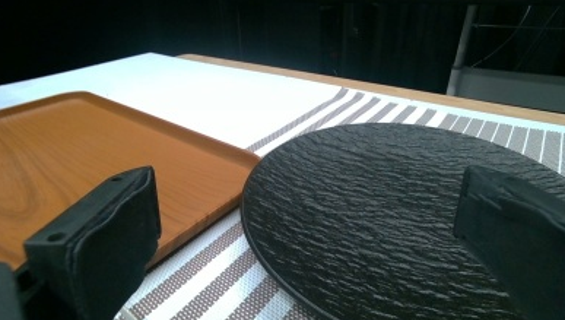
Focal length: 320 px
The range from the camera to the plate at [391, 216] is 204 millimeters.
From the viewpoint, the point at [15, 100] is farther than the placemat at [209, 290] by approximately 298 millimeters.
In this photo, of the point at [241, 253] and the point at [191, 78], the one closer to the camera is the point at [241, 253].
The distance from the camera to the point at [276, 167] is 238 millimeters.
